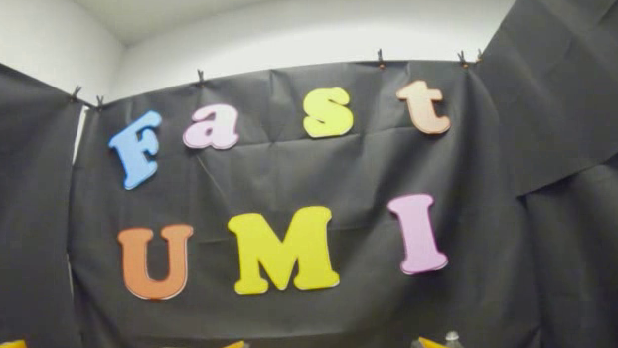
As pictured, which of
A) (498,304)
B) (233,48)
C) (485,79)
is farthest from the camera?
(233,48)

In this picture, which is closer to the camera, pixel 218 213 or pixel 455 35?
pixel 218 213

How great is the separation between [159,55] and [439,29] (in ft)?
6.239

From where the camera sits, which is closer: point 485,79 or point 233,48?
point 485,79

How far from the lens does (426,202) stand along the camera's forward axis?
43.98 inches

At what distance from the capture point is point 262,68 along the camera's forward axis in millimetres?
1436

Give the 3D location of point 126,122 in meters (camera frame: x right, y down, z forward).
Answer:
(-0.850, -0.304, 1.317)

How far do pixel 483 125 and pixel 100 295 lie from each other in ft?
5.807

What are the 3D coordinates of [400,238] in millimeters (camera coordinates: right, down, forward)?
(324, 250, 1073)

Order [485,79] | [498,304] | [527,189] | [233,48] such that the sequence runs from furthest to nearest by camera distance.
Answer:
[233,48], [485,79], [527,189], [498,304]

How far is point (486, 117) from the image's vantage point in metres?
1.238

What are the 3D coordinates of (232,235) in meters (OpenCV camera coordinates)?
(-0.273, 0.240, 1.101)

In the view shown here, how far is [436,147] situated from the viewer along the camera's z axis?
1.215 metres

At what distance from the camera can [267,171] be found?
47.27 inches

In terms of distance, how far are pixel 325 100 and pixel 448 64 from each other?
67.0 centimetres

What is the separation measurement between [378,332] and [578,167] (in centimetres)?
90.7

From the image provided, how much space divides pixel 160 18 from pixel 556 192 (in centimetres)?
283.5

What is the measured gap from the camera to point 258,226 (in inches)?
43.66

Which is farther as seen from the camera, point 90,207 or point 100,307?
point 90,207

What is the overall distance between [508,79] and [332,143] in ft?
2.641

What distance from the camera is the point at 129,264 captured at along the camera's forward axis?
1.049 metres

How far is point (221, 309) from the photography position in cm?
98.4

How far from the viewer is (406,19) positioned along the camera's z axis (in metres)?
1.743
